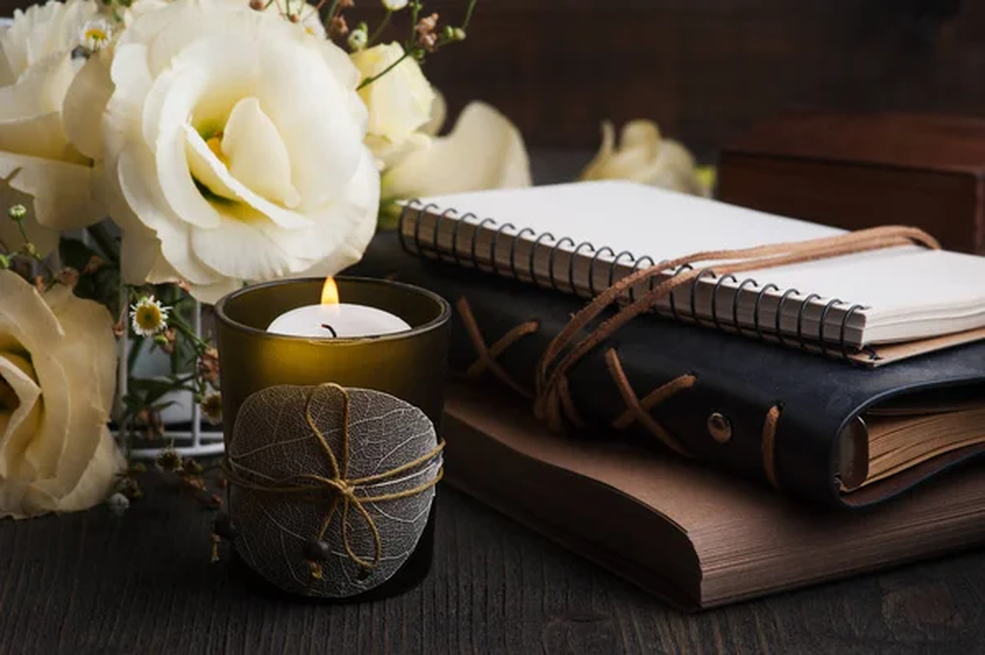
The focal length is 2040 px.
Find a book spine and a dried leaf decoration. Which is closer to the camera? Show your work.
Book spine: at (634, 263), depth ≈ 64.1 cm
Dried leaf decoration: at (324, 508), depth ≈ 57.5 cm
Depths: 57.5 < 64.1
Closer to the camera: dried leaf decoration
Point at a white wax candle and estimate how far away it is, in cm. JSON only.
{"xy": [337, 322], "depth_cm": 60.1}
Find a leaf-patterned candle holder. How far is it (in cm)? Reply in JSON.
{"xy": [353, 373], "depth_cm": 57.2}
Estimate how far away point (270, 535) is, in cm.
57.9
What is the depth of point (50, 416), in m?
0.620
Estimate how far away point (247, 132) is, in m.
0.620
